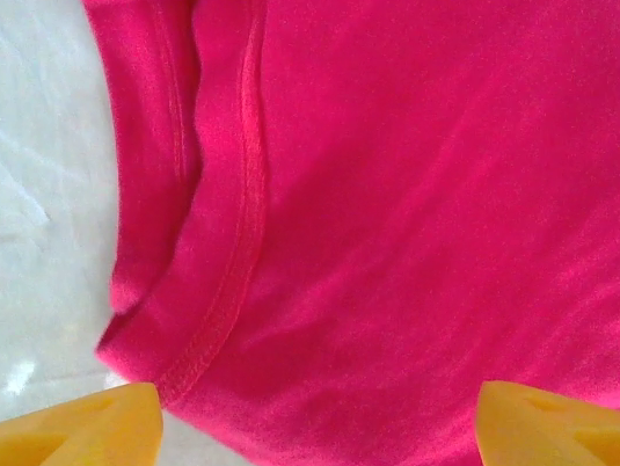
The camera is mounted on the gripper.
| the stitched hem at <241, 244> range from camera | 14.0 cm |
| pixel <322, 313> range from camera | 14.7 cm |
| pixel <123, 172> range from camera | 14.3 cm |
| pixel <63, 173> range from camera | 14.2 cm |
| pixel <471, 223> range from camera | 15.3 cm |
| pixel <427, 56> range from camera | 14.1 cm |
